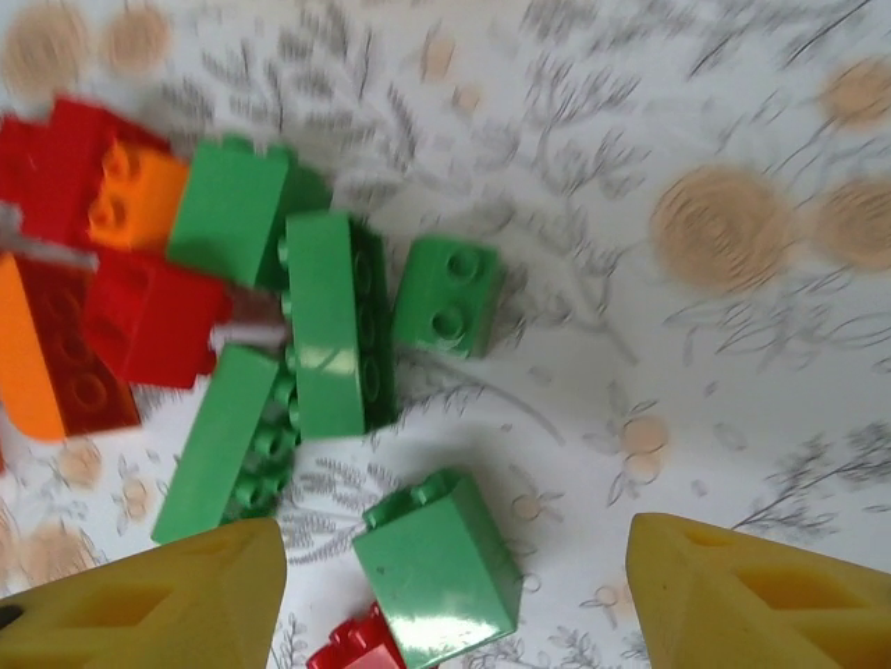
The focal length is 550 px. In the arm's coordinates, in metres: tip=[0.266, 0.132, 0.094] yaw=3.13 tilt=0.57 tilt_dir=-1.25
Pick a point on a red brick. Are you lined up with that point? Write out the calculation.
Red brick: at (347, 648)
Spot straight below the gripper: (506, 472)
Gap right in the image: about -0.045 m
Gap up in the image: about -0.049 m
Image right, in the arm's axes = (cos(yaw), sin(yaw)) = (cos(3.13), sin(3.13)) = (-1.000, 0.012)
Image up, in the arm's axes = (-sin(yaw), cos(yaw)) = (-0.012, -1.000)
Move = gap right * image right + gap up * image up = -0.045 * (-1.000, 0.012) + (-0.049) * (-0.012, -1.000) = (0.046, 0.048) m
Goal = tip + move = (0.266, 0.132) + (0.046, 0.048) = (0.312, 0.180) m
Distance to move = sqrt(0.046^2 + 0.048^2) = 0.066 m
Lined up (within 0.02 m)? 0.066 >= 0.02, so no
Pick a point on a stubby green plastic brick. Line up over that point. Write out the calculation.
Stubby green plastic brick: at (439, 570)
Spot straight below the gripper: (506, 472)
Gap right in the image: about -0.015 m
Gap up in the image: about -0.021 m
Image right, in the arm's axes = (cos(yaw), sin(yaw)) = (cos(3.13), sin(3.13)) = (-1.000, 0.012)
Image up, in the arm's axes = (-sin(yaw), cos(yaw)) = (-0.012, -1.000)
Move = gap right * image right + gap up * image up = -0.015 * (-1.000, 0.012) + (-0.021) * (-0.012, -1.000) = (0.015, 0.021) m
Goal = tip + move = (0.266, 0.132) + (0.015, 0.021) = (0.281, 0.153) m
Distance to move = sqrt(0.015^2 + 0.021^2) = 0.026 m
Lined up already (within 0.02 m)? 0.026 >= 0.02, so no
